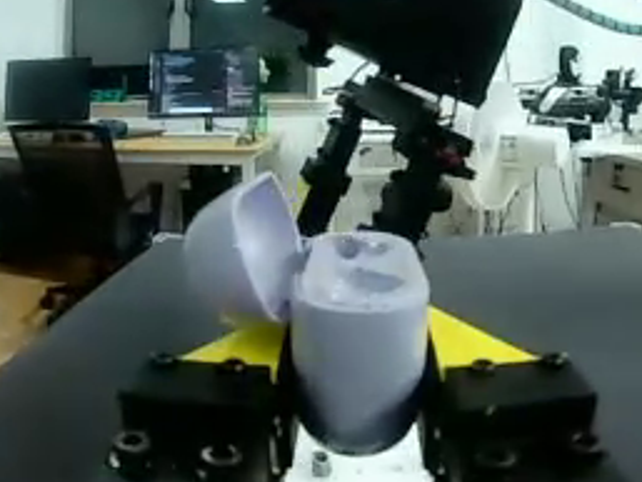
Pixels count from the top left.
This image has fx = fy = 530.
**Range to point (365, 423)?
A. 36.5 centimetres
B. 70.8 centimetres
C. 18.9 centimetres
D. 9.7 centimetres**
D. 9.7 centimetres

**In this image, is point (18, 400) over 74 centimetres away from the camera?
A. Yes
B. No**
B. No

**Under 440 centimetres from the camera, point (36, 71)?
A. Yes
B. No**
A. Yes

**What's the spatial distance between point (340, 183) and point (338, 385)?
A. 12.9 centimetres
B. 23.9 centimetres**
B. 23.9 centimetres

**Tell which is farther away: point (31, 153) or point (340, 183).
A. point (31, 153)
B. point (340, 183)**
A. point (31, 153)

